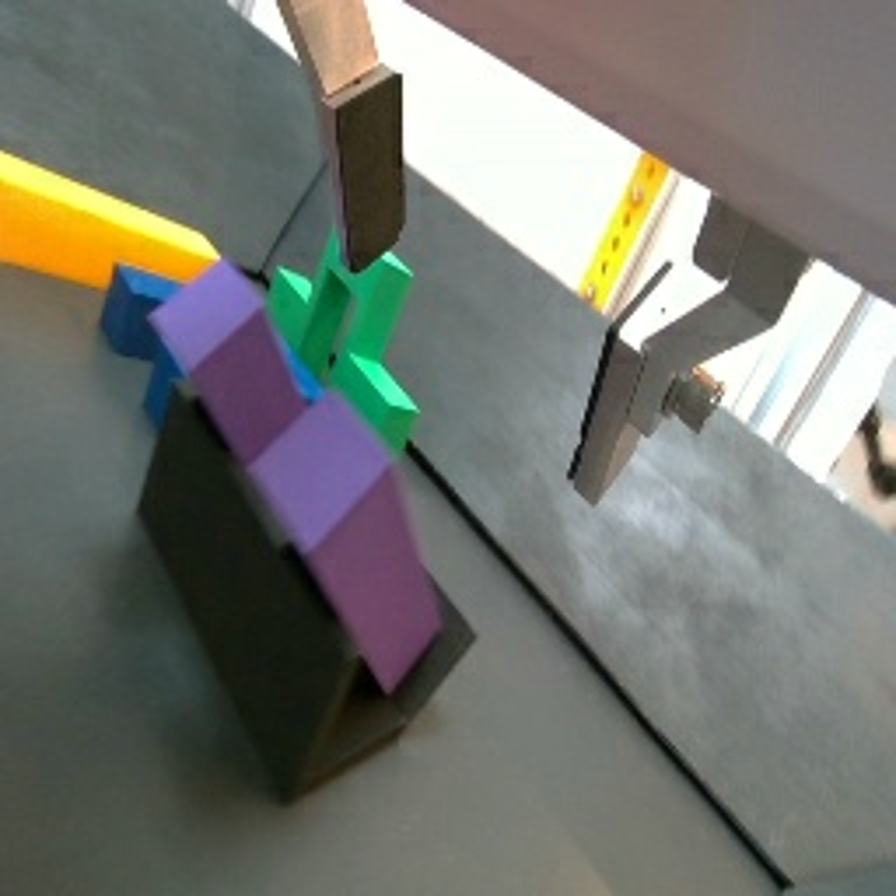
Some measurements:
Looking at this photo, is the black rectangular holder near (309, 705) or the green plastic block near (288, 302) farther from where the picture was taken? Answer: green plastic block
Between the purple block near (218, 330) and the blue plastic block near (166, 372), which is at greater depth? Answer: blue plastic block
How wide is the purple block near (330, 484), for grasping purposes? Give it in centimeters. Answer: 3.1
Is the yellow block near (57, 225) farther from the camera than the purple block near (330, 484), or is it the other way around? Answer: yellow block
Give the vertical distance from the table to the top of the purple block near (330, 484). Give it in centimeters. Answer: 9.2
